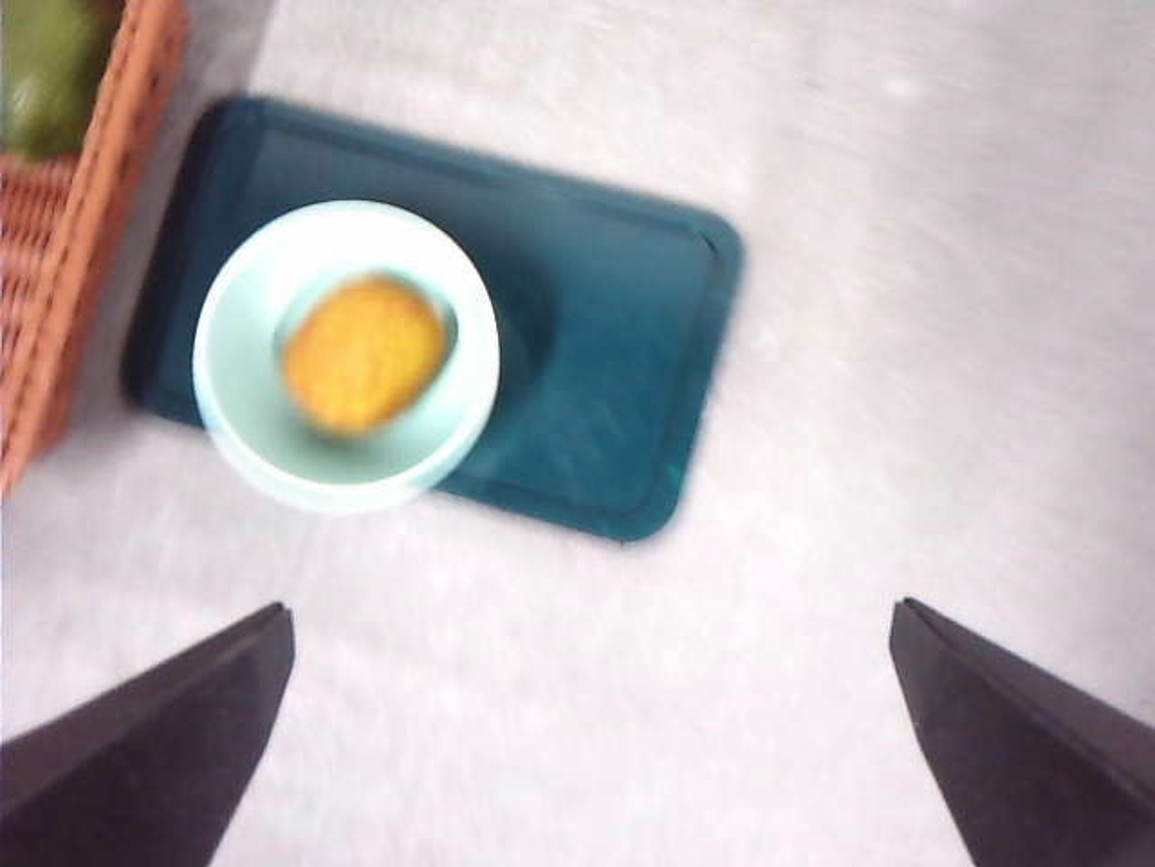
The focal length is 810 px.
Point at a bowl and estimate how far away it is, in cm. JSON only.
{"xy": [298, 257], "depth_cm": 34.1}
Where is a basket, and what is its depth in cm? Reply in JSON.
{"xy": [58, 293], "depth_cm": 32.8}
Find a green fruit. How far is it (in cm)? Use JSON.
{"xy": [58, 40], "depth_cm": 33.4}
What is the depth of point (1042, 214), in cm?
39.0
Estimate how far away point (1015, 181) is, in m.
0.39
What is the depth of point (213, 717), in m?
0.10
